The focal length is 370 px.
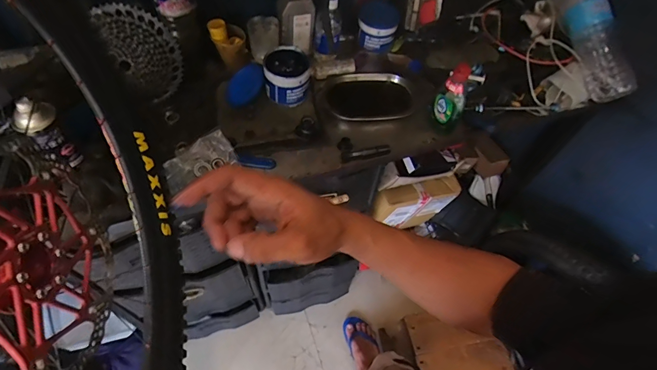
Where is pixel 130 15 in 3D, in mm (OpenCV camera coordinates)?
(-382, -328, 717)

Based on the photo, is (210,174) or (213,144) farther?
(213,144)

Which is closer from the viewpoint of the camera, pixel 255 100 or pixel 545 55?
pixel 255 100

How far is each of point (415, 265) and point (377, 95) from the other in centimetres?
56.4

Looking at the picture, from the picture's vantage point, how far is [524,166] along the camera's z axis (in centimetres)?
123.5

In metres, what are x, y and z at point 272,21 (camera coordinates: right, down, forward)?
(-0.129, -0.377, 0.860)

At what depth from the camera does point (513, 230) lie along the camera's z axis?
49.01 inches

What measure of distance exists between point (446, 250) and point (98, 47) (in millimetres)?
538

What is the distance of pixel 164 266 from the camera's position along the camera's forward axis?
1.960 feet

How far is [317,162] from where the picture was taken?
75.5 cm

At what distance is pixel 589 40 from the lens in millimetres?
896

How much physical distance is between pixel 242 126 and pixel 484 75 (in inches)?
21.46

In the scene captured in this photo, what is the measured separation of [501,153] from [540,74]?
0.370m

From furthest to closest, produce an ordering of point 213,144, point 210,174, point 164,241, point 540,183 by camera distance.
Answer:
point 540,183, point 213,144, point 164,241, point 210,174

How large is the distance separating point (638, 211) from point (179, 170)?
3.527 ft

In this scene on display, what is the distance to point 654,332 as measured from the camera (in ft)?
0.670

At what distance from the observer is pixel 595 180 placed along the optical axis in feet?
3.315

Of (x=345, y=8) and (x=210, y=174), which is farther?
(x=345, y=8)

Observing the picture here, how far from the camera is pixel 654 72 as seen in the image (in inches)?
31.69

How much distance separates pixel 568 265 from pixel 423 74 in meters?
0.609

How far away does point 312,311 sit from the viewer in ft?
4.704

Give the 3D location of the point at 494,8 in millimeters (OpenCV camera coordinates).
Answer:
(451, -480, 1009)

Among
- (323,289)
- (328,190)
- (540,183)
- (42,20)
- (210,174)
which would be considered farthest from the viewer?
(323,289)
